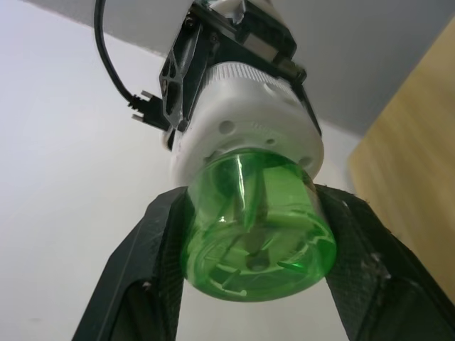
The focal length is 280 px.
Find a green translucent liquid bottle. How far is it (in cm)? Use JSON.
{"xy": [259, 228], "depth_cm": 7.3}
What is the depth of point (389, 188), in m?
0.377
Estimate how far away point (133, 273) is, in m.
0.059
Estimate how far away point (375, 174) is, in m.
0.422
